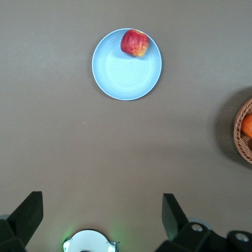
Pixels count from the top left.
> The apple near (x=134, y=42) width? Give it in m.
Somewhere near 0.071m.
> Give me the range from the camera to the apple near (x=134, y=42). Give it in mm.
I'd estimate 520mm.
